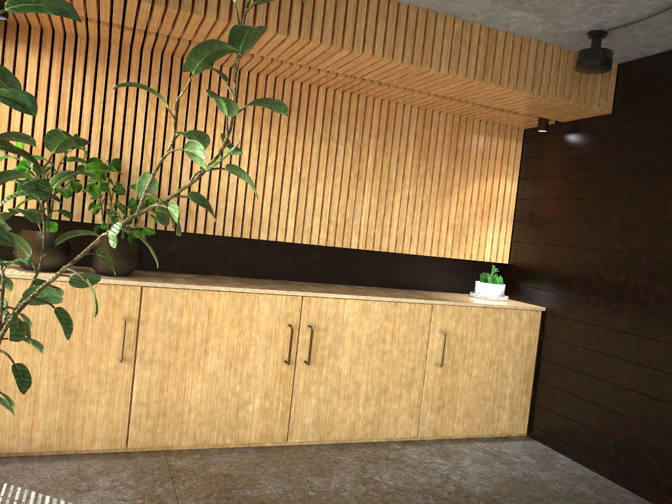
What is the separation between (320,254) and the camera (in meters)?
5.58

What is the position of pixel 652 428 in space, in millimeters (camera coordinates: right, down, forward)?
(2419, 1346, 4446)

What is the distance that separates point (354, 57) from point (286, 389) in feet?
8.61

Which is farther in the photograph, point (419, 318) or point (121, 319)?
point (419, 318)

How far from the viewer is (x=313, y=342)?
15.6 feet

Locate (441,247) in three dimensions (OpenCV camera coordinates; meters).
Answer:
(1.06, -0.04, 5.84)

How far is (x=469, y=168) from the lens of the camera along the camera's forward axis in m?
5.90

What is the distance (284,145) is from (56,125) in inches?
73.0

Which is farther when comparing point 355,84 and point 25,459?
point 355,84

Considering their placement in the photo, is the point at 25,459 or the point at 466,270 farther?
the point at 466,270

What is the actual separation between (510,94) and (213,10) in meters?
2.49

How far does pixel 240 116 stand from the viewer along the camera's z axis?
16.4 ft

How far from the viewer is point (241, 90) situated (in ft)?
16.4

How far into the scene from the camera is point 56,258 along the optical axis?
4.15 metres

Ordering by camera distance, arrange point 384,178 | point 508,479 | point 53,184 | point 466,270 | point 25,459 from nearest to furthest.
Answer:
1. point 53,184
2. point 25,459
3. point 508,479
4. point 384,178
5. point 466,270

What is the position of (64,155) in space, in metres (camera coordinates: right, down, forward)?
(-1.99, -0.71, 4.27)

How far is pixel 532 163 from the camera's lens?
5959 millimetres

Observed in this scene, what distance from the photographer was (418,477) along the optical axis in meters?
4.41

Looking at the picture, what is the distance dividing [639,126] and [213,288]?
12.1ft

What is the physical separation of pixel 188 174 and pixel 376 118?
6.00 ft

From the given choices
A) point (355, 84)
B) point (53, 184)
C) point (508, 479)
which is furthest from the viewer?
point (355, 84)

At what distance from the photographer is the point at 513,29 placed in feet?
14.9

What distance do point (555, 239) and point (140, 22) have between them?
4.05 metres
